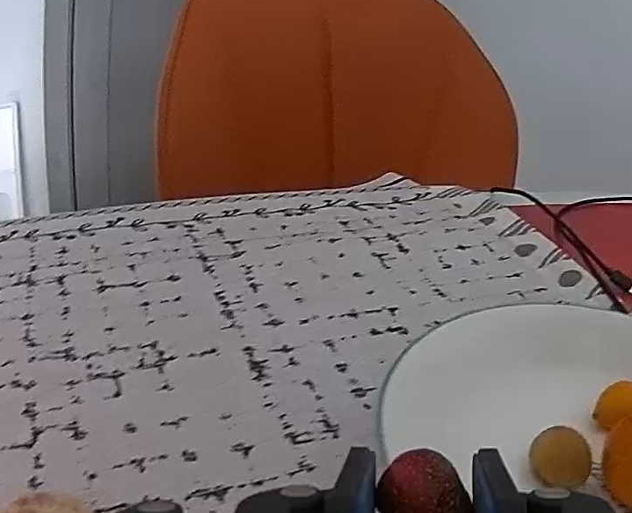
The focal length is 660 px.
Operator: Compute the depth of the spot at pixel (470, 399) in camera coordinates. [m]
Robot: Depth: 0.28 m.
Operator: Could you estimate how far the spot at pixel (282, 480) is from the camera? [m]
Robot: Close to 0.25 m.
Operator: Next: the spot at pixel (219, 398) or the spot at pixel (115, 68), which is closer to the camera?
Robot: The spot at pixel (219, 398), by the look of it.
